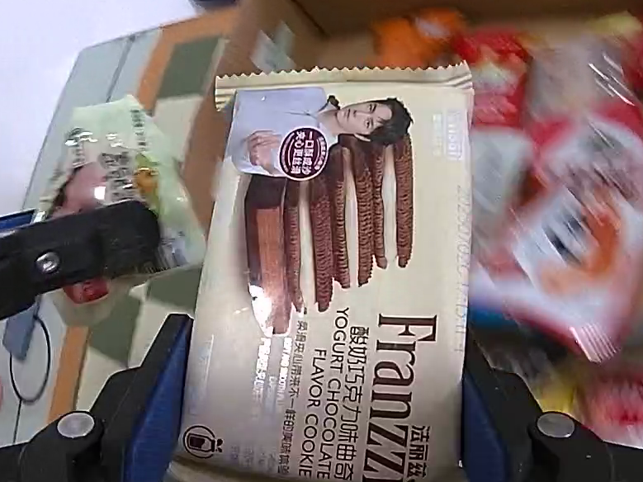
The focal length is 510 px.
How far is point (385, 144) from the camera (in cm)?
12.9
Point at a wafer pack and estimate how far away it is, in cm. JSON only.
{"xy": [333, 295], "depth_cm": 11.9}
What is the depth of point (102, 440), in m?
0.078
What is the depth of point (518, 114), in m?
0.327
